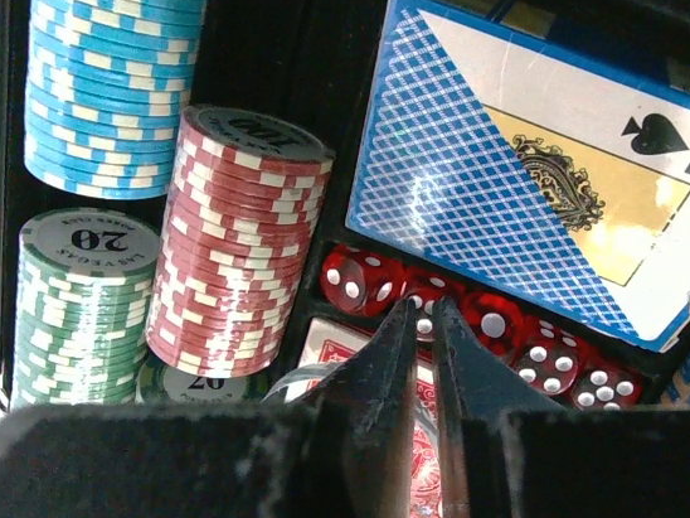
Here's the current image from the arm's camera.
Prompt: How far forward until the jaws are level with the blue deck at (567,158)?
Response: Estimated 0.8cm.

Prompt: Gripper needs to go left or right to reach the red deck at (322,339)?
Response: The red deck at (322,339)? left.

Prompt: left or right of the jaws: the blue deck at (567,158)
Response: Confirmed: right.

